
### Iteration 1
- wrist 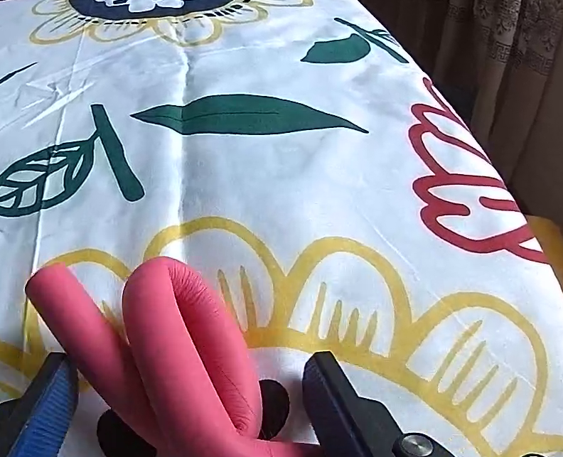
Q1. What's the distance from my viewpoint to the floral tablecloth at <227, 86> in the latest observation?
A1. 23.1 centimeters.

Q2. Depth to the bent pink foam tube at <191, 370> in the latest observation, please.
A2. The depth is 9.1 centimeters.


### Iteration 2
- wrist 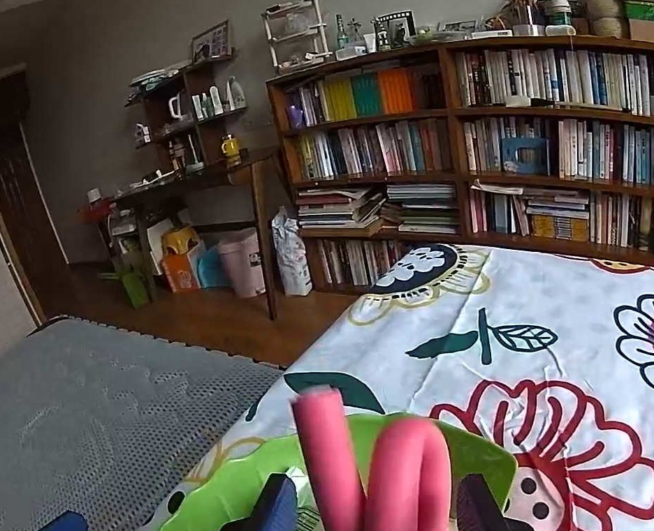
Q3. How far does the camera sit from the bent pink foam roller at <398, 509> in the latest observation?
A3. Estimated at 8.7 centimeters.

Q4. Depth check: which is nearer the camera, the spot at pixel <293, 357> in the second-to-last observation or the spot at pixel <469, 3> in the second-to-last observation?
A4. Should be the spot at pixel <293, 357> in the second-to-last observation.

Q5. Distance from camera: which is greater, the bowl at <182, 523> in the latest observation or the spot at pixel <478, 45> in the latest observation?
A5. That would be the spot at pixel <478, 45> in the latest observation.

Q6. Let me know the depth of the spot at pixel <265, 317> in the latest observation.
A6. Approximately 206.5 centimeters.

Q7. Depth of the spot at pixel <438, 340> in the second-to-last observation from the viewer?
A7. Around 13.7 centimeters.

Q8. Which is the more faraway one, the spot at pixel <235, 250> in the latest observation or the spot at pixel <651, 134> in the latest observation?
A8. The spot at pixel <235, 250> in the latest observation, I'd say.

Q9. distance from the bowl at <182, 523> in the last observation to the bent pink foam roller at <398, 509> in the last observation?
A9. About 18.7 centimeters.

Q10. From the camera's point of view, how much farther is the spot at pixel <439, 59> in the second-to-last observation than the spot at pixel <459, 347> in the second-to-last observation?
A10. 108.9 centimeters, approximately.

